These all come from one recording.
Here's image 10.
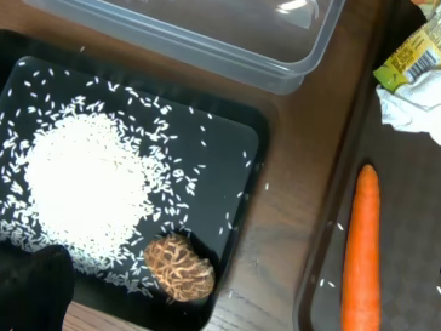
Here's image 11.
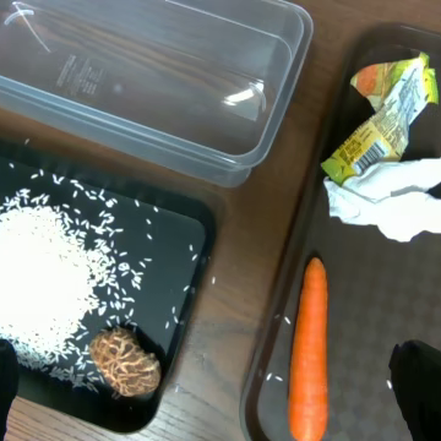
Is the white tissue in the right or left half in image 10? right
